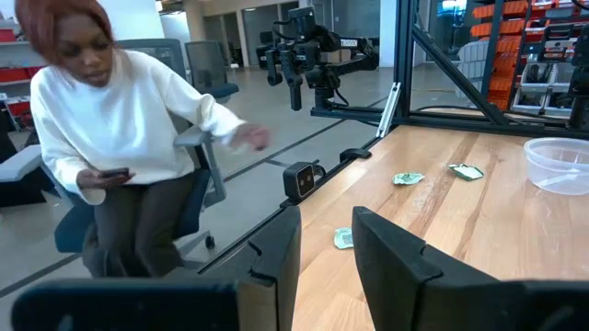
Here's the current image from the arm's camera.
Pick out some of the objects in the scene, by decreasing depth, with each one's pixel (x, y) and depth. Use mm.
- red storage bin: [13, 74]; 3708 mm
- red storage bin: [17, 108]; 3632 mm
- red storage bin: [6, 35]; 3607 mm
- blue office chair: [206, 59]; 3562 mm
- orange storage bin: [496, 84]; 2277 mm
- orange storage bin: [500, 95]; 2264 mm
- orange storage bin: [506, 61]; 2165 mm
- orange storage bin: [505, 43]; 2128 mm
- green candy wrapper: [467, 173]; 489 mm
- green candy wrapper: [401, 178]; 488 mm
- clear plastic container: [560, 165]; 395 mm

